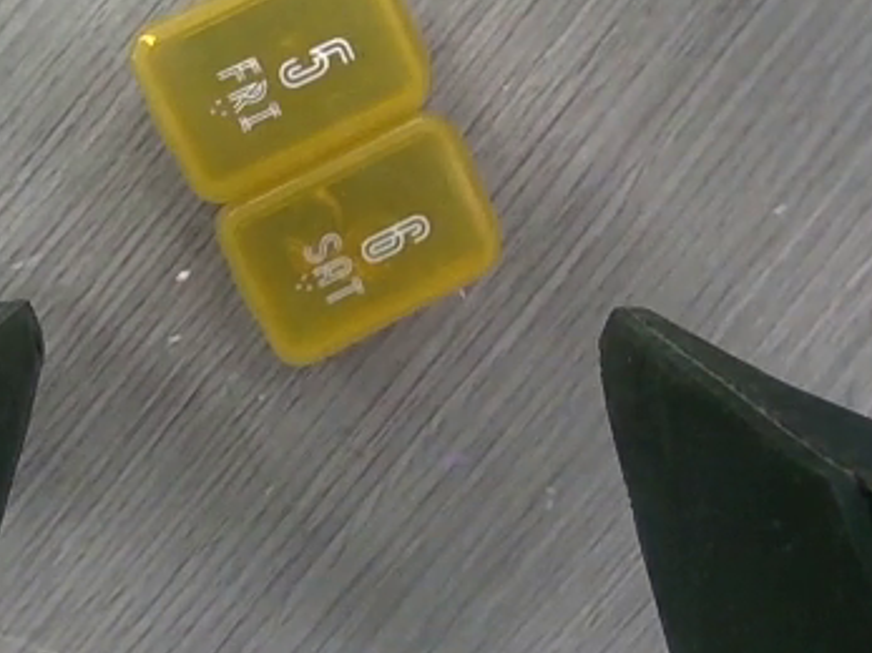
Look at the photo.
The gap between the jaw tips and the yellow pill box located at [305, 59] is about 0.040 m.
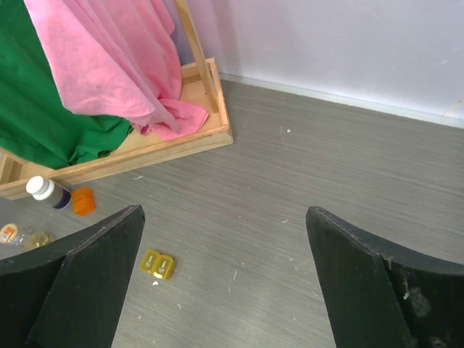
The gap between the jaw tips and the yellow pill box located at [160, 264] is about 0.422 m.
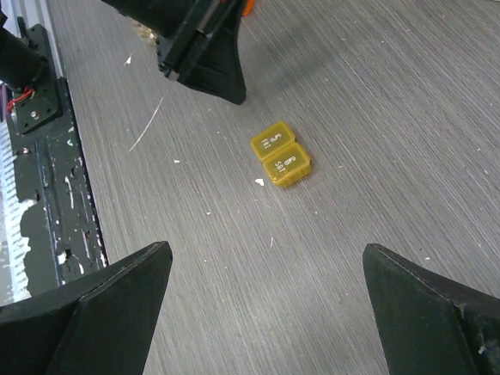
The gap between the jaw tips and the yellow pill box located at [289, 165] is about 0.177 m.
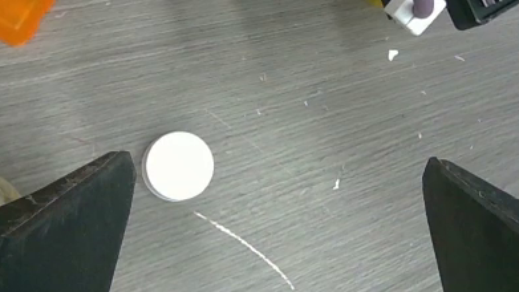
The gap between the jaw tips and the white bottle cap is about 0.157 m.
